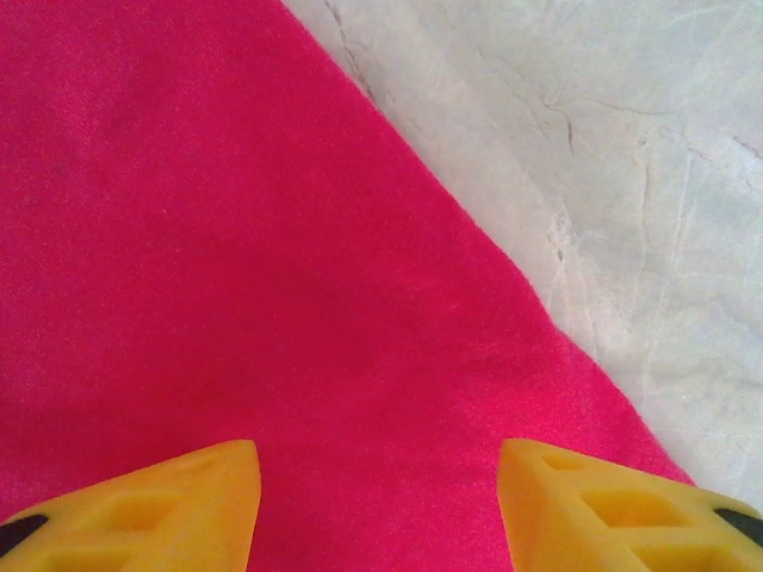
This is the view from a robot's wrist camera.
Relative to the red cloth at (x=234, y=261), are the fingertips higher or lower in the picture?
Lower.
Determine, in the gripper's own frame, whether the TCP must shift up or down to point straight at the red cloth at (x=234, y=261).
Up.
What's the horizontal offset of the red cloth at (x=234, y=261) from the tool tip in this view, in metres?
Left by 0.031m.
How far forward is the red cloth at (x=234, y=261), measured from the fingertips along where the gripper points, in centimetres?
2.4cm.
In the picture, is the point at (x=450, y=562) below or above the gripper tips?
Below.
